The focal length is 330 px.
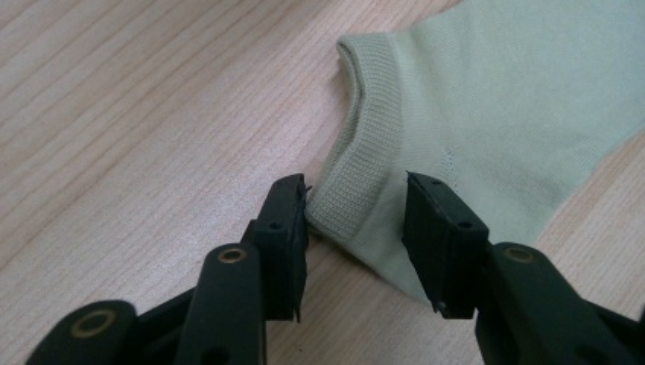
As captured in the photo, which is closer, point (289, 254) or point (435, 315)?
point (289, 254)

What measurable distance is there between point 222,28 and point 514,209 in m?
0.118

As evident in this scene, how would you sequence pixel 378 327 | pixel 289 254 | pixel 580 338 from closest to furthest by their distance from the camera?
pixel 580 338, pixel 289 254, pixel 378 327

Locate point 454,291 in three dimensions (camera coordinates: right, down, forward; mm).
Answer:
(29, 24, 73)

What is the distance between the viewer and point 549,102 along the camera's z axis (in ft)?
0.388

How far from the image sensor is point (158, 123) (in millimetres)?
114

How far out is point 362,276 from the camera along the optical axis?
110 mm

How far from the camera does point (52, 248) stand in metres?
0.106

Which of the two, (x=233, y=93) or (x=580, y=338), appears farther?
(x=233, y=93)

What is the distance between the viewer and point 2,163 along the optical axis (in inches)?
4.28

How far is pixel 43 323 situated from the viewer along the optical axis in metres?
0.103

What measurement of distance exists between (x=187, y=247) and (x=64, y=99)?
67 millimetres

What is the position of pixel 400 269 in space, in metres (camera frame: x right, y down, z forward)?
(0.023, 0.026, 0.097)

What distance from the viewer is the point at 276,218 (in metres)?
0.074

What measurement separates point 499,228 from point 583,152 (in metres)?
0.055

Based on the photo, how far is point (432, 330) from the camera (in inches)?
4.32

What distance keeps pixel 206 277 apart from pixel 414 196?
0.180ft

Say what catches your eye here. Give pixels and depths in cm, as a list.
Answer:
- sock [493, 92]: 10.9 cm
